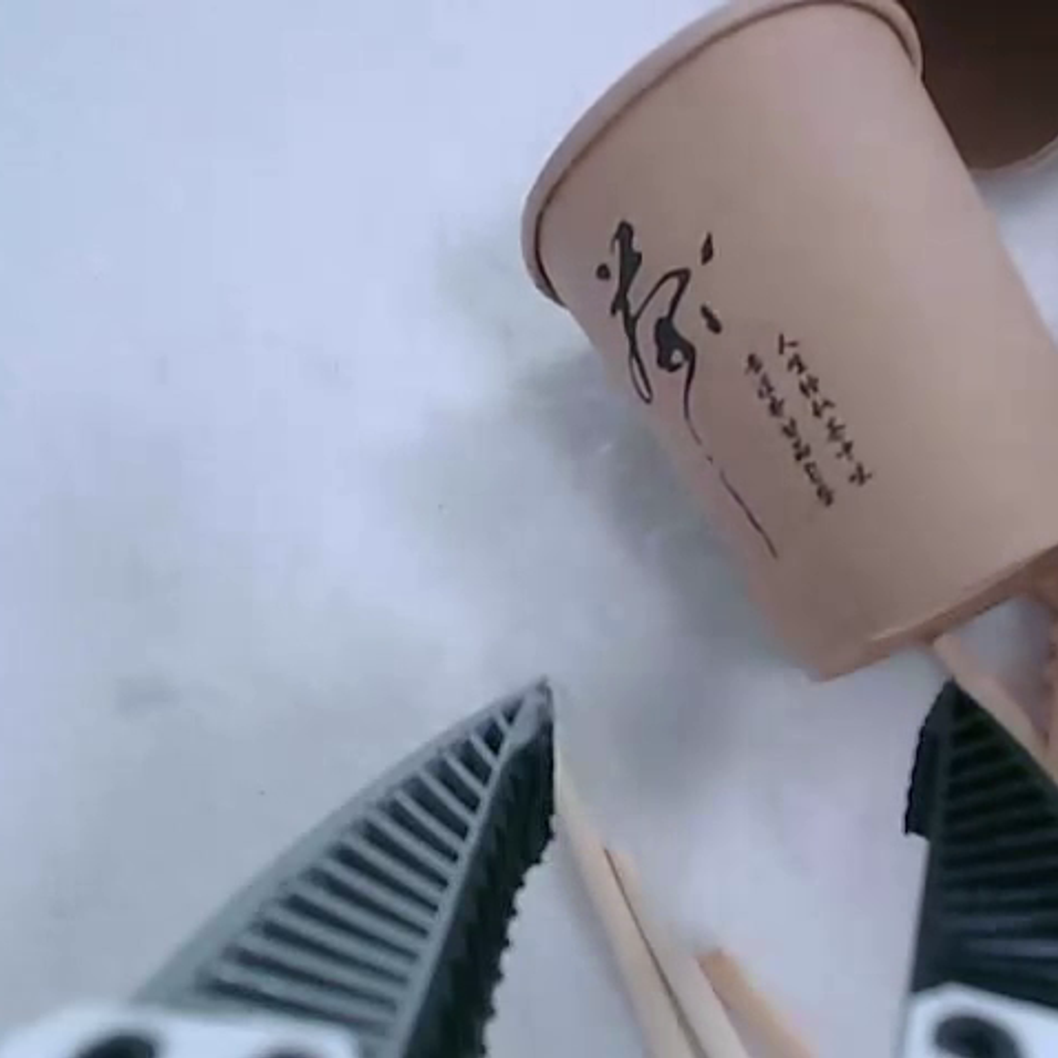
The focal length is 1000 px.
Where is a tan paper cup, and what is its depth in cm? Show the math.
Pixel: (762, 226)
Opposite edges: (642, 408), (999, 241)
Size in the image = √((999 − 642)² + (408 − 241)²) = 394 px
Real size ≈ 5.2 cm
Depth = focal length × real size ÷ size in the image = 1000 × 5.2 ÷ 394 = 13.2 cm
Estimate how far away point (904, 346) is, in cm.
12.2
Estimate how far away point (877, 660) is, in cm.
15.9
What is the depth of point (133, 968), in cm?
15.4
